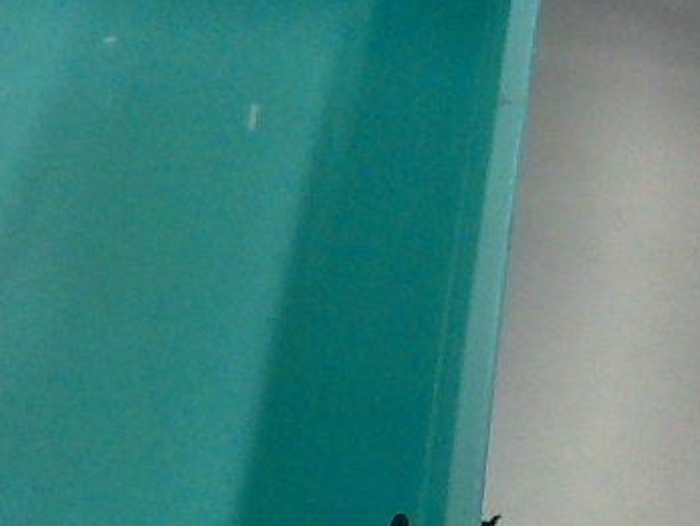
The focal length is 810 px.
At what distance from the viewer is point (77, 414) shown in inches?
7.99

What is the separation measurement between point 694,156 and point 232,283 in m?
0.19

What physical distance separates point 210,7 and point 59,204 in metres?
0.07

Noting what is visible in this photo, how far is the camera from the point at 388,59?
226 mm

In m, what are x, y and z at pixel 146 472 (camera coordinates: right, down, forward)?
(-0.050, 0.052, 0.196)

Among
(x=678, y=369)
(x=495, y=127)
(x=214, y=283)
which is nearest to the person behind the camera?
(x=495, y=127)

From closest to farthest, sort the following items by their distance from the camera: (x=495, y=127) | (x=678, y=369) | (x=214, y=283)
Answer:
(x=495, y=127), (x=214, y=283), (x=678, y=369)

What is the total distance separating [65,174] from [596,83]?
0.654 feet

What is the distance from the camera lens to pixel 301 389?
199 mm

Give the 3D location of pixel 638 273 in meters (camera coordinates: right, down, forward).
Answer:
(0.102, 0.004, 0.284)

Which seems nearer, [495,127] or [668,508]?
[495,127]

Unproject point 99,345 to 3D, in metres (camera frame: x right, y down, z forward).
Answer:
(-0.064, 0.021, 0.209)

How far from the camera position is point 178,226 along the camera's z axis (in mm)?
217

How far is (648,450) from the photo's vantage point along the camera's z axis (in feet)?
0.84

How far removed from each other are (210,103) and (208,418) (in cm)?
8.7

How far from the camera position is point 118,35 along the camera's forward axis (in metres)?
0.24

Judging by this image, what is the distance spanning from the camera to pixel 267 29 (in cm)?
23.3

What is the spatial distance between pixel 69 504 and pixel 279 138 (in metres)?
0.11

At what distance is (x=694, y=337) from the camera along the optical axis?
10.84 inches

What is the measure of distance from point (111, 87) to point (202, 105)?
2.7cm

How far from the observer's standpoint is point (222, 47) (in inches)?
9.16

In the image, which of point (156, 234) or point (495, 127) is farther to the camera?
point (156, 234)
